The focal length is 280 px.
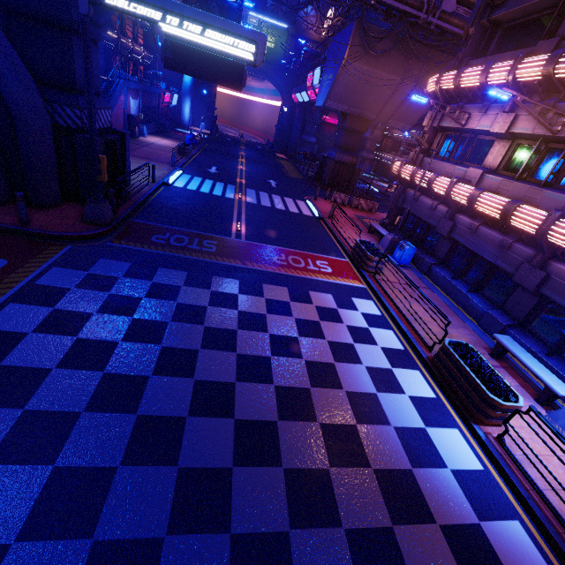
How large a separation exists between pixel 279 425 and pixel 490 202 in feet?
37.9

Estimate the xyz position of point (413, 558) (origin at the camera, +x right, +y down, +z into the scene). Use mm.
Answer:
(2079, 4375, 4480)

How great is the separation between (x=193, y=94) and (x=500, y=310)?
5634 cm

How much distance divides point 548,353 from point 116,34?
1912 inches

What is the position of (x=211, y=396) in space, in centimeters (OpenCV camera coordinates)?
(-151, 244, 602)

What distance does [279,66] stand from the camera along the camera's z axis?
49250mm

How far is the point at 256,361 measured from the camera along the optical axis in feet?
23.6

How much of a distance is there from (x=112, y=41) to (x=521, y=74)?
135ft

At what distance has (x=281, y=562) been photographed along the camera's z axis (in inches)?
159

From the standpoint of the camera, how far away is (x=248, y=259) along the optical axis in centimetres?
1202

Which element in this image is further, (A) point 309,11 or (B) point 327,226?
(A) point 309,11

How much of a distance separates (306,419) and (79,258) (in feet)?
27.9

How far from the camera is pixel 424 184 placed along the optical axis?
15.4 metres

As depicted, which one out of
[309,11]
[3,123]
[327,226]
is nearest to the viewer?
[3,123]

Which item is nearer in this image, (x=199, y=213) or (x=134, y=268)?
(x=134, y=268)

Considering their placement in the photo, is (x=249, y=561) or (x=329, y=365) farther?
(x=329, y=365)

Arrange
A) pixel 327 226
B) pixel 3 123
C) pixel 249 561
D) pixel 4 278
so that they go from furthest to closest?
pixel 327 226 > pixel 3 123 > pixel 4 278 > pixel 249 561

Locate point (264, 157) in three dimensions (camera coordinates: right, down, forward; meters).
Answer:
(-2.67, -18.42, 41.66)

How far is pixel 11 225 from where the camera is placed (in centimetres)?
934

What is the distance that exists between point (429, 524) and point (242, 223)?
13773mm

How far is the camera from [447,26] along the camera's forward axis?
21203 mm

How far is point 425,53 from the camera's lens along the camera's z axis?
2475 centimetres

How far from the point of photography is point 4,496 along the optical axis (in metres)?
3.91
